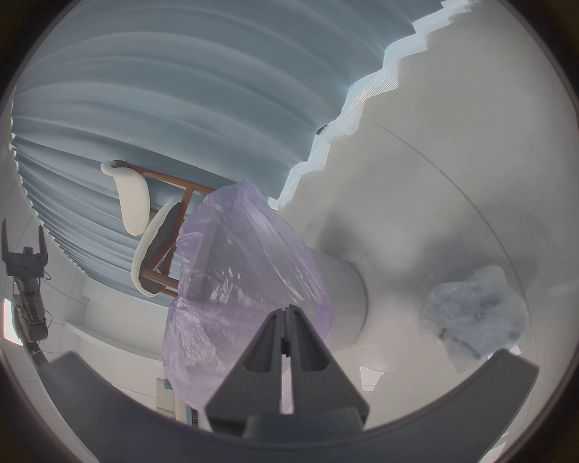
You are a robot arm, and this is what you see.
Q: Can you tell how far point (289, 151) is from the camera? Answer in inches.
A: 19.0 inches.
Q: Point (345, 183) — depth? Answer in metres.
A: 0.336 metres.
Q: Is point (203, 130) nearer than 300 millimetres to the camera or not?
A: Nope.
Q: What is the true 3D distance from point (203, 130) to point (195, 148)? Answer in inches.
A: 2.9 inches.
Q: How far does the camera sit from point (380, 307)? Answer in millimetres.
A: 188 millimetres.
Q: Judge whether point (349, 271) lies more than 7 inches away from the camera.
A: Yep.
